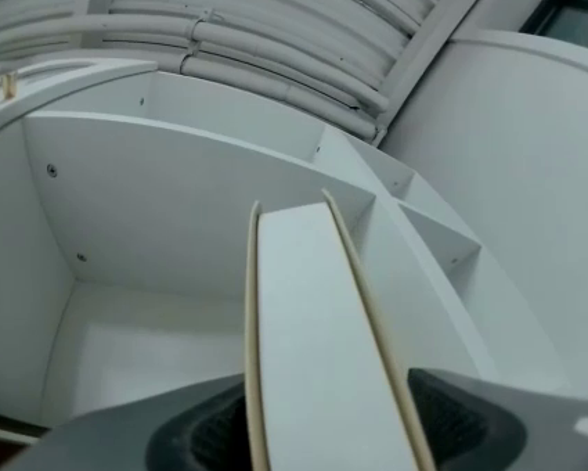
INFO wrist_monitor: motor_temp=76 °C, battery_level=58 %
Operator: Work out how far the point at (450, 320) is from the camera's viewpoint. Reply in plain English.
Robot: The point at (450, 320) lies at roughly 0.114m from the camera.
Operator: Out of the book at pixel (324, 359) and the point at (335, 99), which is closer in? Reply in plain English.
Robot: Of the book at pixel (324, 359) and the point at (335, 99), nearest the camera position is the book at pixel (324, 359).
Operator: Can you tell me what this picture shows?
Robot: A gripper holds what looks like a book with cream covers in front of empty white shelving, with pipes running along the ceiling above.
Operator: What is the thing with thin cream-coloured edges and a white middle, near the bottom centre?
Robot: It looks like a book
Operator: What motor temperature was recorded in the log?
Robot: 76 °C
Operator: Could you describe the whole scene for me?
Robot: The view tilts upward past a gripper holding a book-like object with cream covers and a white middle. Behind it is a white shelving unit with empty compartments and visible screws. Pale pipes and a ribbed ceiling run across the top.
